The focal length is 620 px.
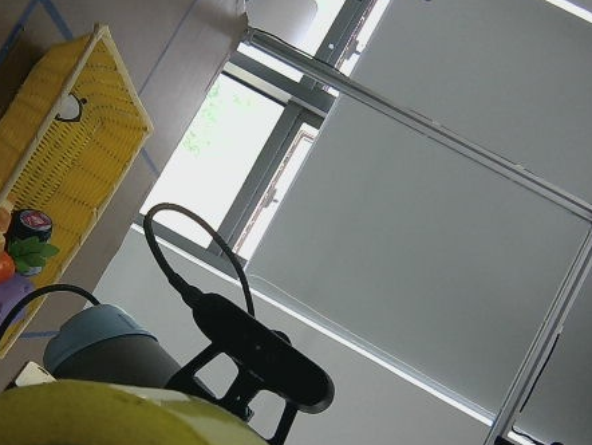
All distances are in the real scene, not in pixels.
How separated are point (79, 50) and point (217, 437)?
21.45 inches

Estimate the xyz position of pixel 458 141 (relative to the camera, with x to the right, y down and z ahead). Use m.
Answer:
(0.369, -0.184, 1.465)

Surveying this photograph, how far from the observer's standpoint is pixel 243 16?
4.442ft

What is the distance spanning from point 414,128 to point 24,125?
1007 mm

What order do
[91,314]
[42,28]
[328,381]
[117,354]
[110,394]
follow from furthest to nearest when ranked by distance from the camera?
[42,28] > [91,314] > [117,354] > [328,381] > [110,394]

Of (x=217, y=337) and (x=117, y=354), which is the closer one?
(x=217, y=337)

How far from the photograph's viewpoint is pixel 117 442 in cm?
16.1

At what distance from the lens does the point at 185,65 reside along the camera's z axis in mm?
1142

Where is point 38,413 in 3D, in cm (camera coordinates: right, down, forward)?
(-7.4, 5.5, 17.1)

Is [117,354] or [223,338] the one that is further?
[117,354]

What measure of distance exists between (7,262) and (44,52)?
0.245 meters

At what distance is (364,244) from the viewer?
2.767 m

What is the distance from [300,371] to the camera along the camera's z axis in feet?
1.028

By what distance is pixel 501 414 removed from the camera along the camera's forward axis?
137.5cm

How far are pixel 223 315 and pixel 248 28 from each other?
1.196 meters

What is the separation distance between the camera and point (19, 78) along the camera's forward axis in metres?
0.629

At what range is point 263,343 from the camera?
12.62 inches

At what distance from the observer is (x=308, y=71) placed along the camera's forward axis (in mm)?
1409

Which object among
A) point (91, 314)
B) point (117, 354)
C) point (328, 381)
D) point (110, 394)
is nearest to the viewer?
point (110, 394)

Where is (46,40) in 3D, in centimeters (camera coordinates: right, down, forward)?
(-26.4, -19.3, 64.8)

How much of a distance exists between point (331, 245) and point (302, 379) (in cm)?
245.8

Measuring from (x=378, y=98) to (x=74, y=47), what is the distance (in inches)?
35.41

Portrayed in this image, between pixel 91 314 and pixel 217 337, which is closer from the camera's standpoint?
pixel 217 337
